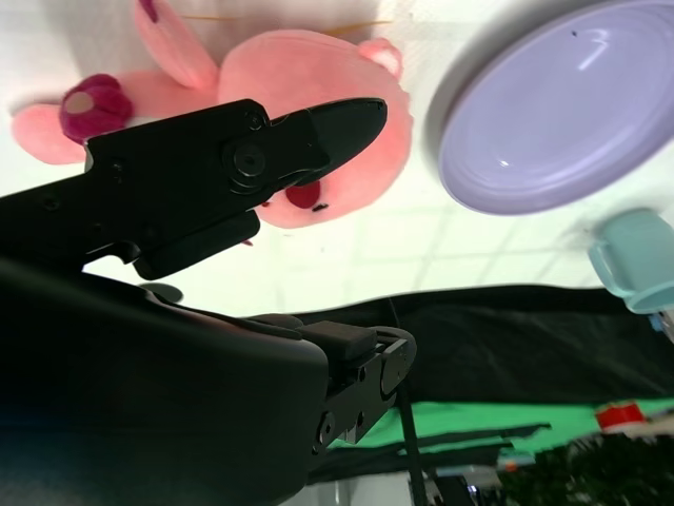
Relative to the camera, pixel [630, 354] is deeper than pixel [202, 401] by 87 cm.
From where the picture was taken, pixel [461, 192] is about 37 cm away.
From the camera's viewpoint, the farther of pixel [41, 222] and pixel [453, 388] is pixel [453, 388].
